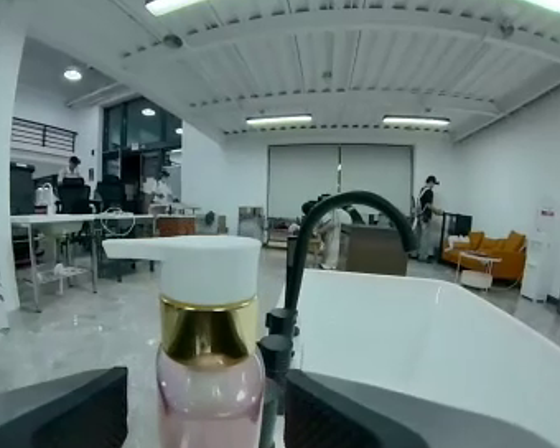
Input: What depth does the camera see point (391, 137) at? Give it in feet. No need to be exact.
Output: 19 ft
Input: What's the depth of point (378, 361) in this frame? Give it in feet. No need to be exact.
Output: 3 ft
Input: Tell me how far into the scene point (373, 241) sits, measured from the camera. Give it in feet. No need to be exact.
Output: 7 ft
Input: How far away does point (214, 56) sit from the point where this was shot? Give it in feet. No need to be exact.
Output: 10 ft
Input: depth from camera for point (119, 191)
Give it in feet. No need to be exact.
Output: 11 ft
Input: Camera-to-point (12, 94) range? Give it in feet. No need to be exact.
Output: 4 ft
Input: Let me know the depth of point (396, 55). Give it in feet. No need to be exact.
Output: 10 ft
